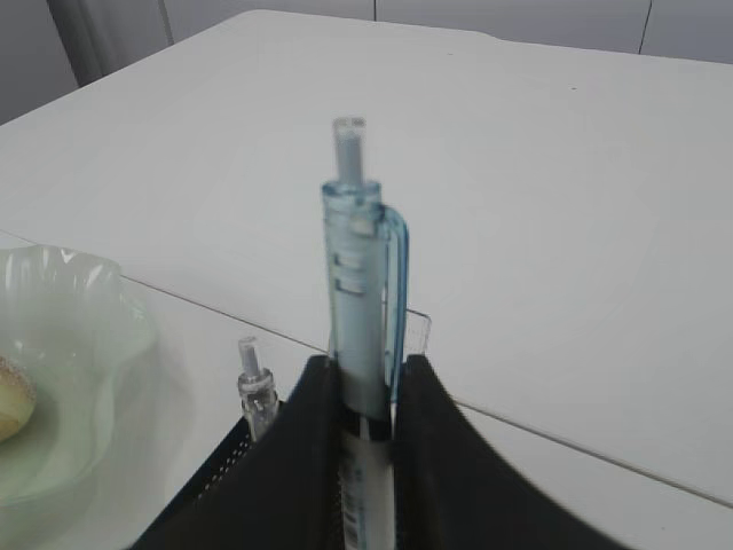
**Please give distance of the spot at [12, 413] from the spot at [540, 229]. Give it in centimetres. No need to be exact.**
36 centimetres

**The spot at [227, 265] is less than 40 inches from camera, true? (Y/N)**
Y

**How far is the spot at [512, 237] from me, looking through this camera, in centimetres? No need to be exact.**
43 centimetres

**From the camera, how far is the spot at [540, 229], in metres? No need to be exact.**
0.44 metres

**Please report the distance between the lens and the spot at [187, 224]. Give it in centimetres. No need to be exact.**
47 centimetres

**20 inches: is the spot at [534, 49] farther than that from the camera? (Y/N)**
Y

